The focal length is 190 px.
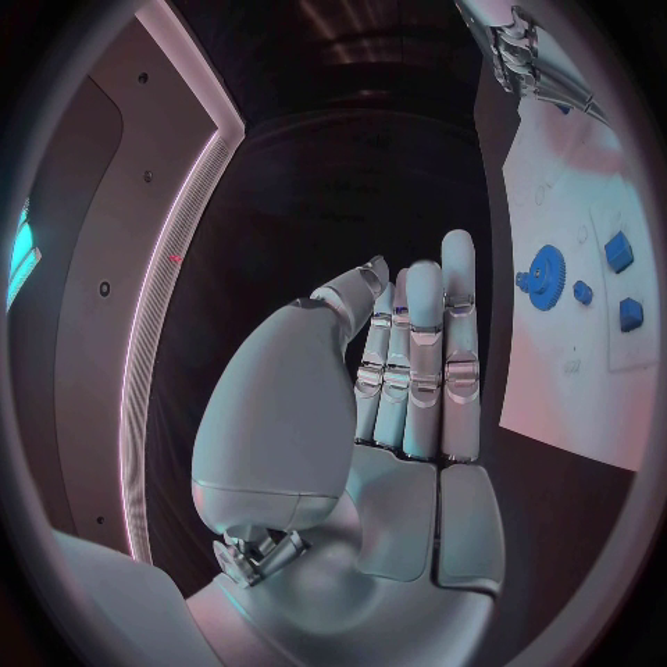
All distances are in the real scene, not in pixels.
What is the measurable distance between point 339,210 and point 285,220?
10.03 inches

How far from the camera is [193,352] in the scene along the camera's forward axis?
2.777ft

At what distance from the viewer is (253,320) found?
0.73m

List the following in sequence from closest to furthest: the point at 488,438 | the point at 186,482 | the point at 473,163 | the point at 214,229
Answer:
the point at 488,438
the point at 473,163
the point at 186,482
the point at 214,229

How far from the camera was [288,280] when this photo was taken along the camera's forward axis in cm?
70.6

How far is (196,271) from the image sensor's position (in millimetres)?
960

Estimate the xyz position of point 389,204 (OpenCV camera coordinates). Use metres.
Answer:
(0.192, -0.377, 0.613)

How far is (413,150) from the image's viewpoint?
0.61 meters

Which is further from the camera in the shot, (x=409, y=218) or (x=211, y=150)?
(x=211, y=150)

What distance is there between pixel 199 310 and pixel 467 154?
4.672 feet

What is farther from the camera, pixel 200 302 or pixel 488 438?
pixel 200 302

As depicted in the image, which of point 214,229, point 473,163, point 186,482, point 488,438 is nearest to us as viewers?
point 488,438

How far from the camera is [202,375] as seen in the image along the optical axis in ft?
2.62

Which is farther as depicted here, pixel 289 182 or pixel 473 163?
pixel 289 182

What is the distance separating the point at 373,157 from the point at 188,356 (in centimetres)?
121.8

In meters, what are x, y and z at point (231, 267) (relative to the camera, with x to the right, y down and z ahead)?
(-0.525, -0.268, 0.840)

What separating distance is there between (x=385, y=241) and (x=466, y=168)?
1.437 feet

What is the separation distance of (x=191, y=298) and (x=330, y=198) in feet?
3.02

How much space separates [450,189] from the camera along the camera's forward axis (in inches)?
21.33

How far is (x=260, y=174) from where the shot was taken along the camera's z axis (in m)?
0.91

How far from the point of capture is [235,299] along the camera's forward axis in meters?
0.79

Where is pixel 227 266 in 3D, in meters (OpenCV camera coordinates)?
(-0.561, -0.282, 0.855)

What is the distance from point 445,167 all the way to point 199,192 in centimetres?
154.7
